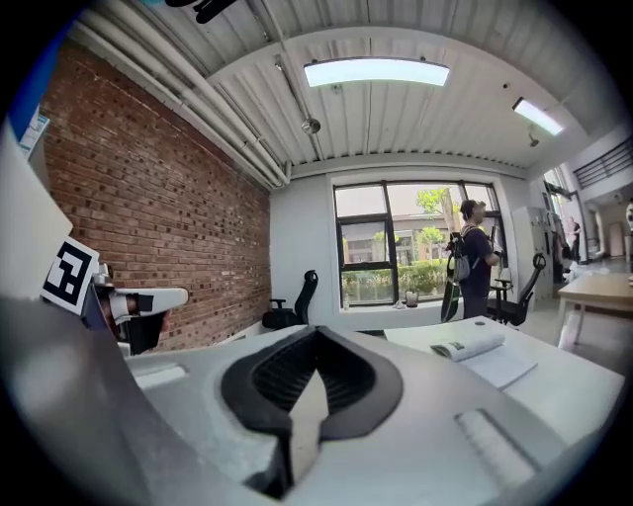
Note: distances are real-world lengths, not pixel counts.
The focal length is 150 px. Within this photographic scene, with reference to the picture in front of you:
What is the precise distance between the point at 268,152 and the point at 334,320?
281.0 centimetres

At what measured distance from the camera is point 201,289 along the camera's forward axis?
1158 mm

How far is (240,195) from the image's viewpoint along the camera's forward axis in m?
1.79

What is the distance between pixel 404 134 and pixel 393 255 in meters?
1.87

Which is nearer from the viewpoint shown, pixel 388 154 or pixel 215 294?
pixel 215 294

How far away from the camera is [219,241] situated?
142.4 centimetres

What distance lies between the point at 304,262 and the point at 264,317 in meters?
1.02

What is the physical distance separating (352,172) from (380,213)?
84.7 centimetres

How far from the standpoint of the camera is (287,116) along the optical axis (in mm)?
1407

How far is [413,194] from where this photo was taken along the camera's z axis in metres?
2.36

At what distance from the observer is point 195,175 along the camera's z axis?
1092mm

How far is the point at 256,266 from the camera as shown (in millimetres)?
2088

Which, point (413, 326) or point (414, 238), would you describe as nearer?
point (413, 326)

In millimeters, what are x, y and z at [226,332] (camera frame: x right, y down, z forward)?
(-1008, 869, 1370)

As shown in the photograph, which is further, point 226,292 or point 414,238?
point 414,238

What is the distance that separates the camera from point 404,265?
7.625 feet

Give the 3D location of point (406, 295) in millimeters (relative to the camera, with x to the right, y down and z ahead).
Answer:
(1383, 654, 2090)
